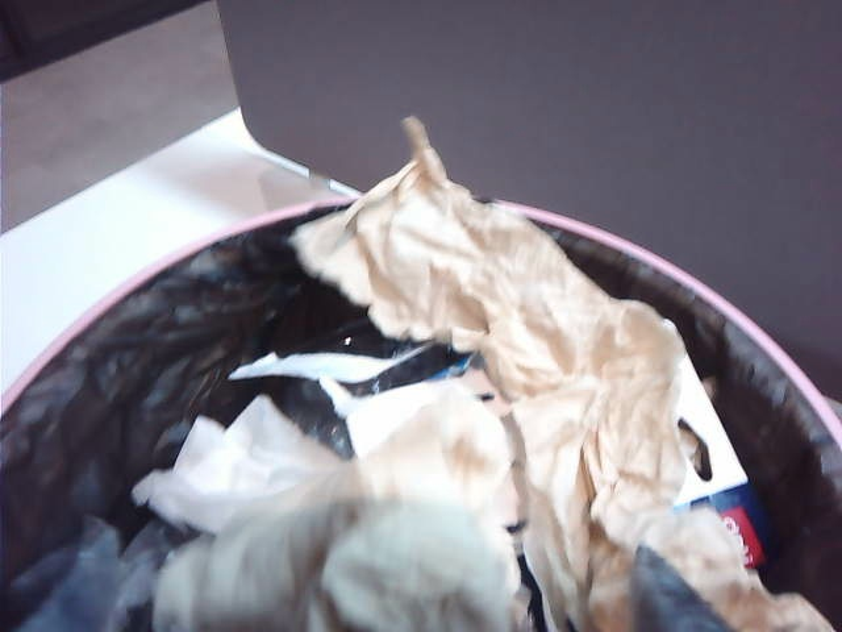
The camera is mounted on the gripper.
### Is the trash can leftward or rightward of the gripper?
Left.

### remaining end effector advance to the trash can? In metres, please. Round it.
~0.08 metres.

